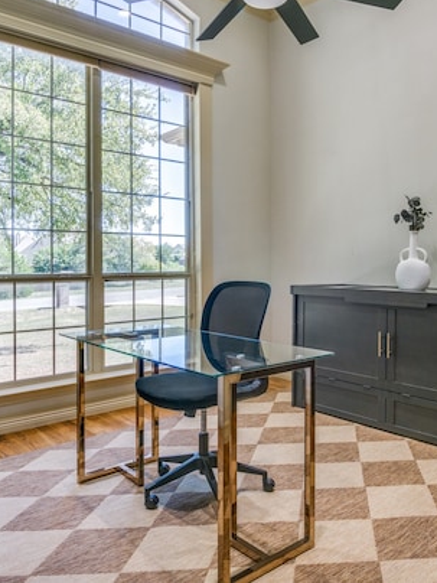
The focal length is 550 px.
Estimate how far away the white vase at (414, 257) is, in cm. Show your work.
Endpoints: (416, 231), (411, 290)
True size ≈ 36.9 cm
Size in pixels = √((416 - 411)² + (290 - 231)²) = 59 px
Depth = focal length · true size / size in pixels = 550 · 36.9 / 59 = 344.0 cm
